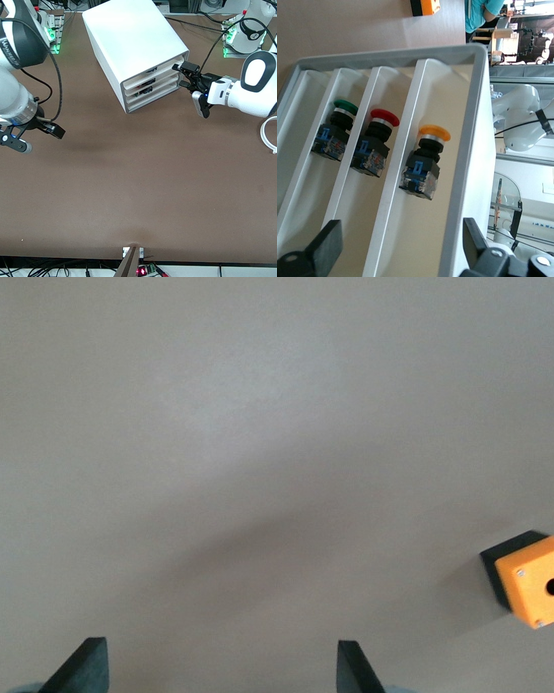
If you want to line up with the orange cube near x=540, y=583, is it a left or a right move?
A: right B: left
A
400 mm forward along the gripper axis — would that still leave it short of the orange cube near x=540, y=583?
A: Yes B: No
B
